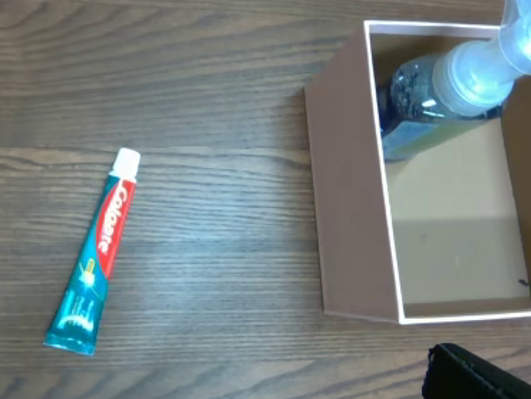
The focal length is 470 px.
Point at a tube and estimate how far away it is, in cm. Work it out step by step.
Location: (73, 329)
Edges: (68, 349), (117, 153)
Apparent size = √((117 − 68)² + (349 − 153)²) = 202 px
Real size ≈ 14.0 cm
Distance = focal length × real size ÷ apparent size = 470 × 14.0 ÷ 202 = 32.6 cm
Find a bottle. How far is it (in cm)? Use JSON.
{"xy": [444, 94], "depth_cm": 27.4}
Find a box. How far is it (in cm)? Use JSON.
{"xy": [497, 228], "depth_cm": 39.2}
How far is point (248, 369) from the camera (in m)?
0.339
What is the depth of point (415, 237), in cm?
37.9
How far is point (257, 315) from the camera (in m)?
0.348
